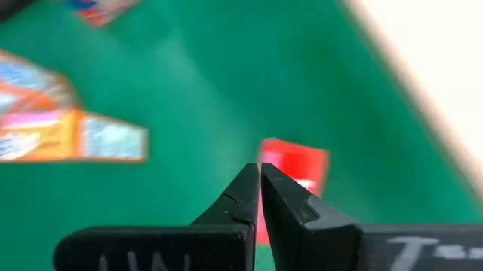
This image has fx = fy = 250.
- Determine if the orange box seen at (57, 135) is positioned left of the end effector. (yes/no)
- yes
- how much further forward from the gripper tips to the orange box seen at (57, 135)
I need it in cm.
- 9.7 cm
